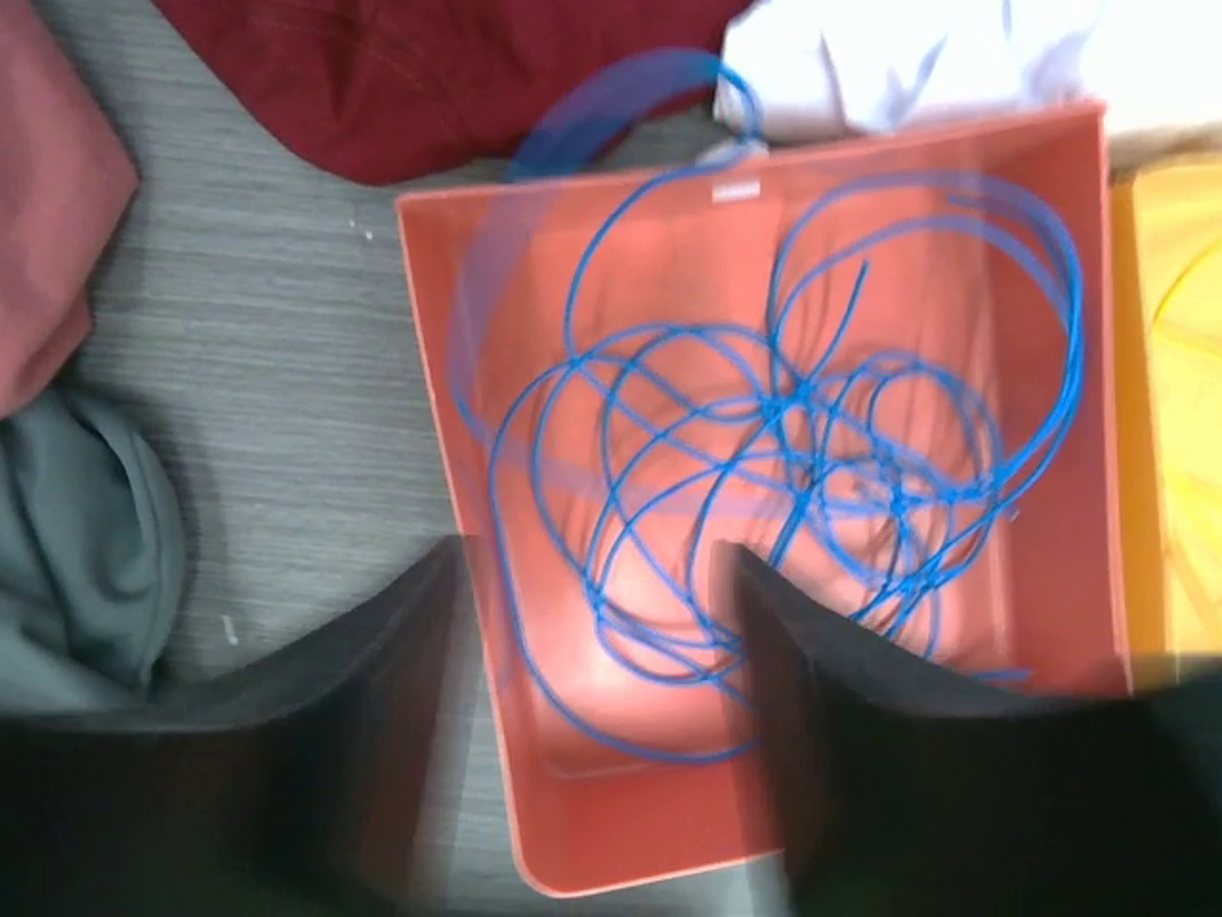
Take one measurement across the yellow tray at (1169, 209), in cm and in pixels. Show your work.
Real size ≈ 13.4 cm
Opposite edges: (1167, 165), (1167, 652)
Size in the image = 652 − 165 = 487 px
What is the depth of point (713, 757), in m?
0.269
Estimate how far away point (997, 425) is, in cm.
25.6
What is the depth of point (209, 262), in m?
0.244
